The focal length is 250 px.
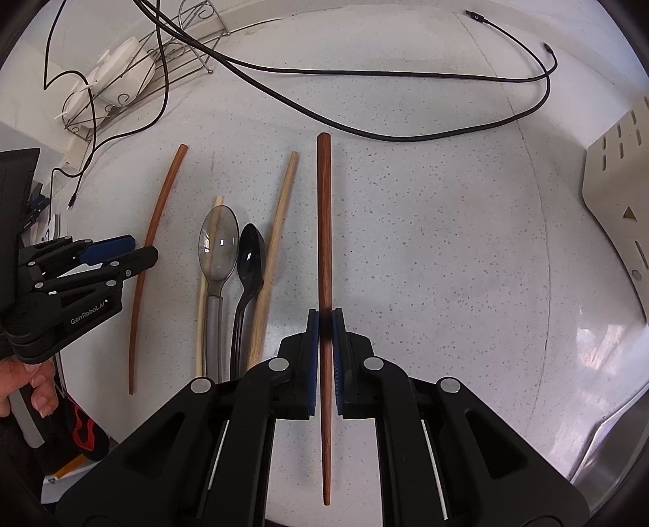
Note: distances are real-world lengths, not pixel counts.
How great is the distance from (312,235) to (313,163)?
0.165 ft

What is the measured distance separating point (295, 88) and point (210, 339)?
0.674ft

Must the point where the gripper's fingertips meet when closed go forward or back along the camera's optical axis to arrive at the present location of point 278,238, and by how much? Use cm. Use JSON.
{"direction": "forward", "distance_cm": 2.7}

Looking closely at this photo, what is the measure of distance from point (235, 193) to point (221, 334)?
100mm

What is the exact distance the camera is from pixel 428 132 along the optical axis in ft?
0.486

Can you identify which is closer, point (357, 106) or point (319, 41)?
point (357, 106)

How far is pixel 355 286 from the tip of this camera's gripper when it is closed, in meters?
0.030

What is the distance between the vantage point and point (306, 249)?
153 millimetres

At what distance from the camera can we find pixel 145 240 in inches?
7.13

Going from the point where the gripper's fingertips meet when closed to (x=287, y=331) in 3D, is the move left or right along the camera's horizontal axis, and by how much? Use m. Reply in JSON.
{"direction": "left", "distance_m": 0.023}

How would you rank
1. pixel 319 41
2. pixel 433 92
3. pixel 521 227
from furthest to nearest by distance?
1. pixel 319 41
2. pixel 433 92
3. pixel 521 227

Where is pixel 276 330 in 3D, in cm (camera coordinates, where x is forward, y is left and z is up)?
(14.9, 2.9, -4.7)

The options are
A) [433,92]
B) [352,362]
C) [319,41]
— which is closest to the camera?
[352,362]

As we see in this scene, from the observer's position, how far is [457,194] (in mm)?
139

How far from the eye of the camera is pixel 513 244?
127mm

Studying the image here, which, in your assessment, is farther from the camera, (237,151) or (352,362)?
(237,151)

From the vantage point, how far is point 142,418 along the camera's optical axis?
0.163 meters

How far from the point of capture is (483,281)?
12.9 cm

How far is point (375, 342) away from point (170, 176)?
8.38 inches

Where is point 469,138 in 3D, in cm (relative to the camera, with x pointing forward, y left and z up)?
(14.2, -10.5, 8.4)

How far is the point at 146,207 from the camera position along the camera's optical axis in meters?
0.191

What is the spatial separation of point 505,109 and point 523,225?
0.339 feet

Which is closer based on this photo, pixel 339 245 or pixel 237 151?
pixel 339 245

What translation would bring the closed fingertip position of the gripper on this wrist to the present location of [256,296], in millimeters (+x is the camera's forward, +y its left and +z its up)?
(24, 43, 10)

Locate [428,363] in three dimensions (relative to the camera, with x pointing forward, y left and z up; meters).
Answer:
(0.129, -0.063, -0.064)

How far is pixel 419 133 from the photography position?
149mm

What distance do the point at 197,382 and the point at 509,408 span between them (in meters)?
0.186
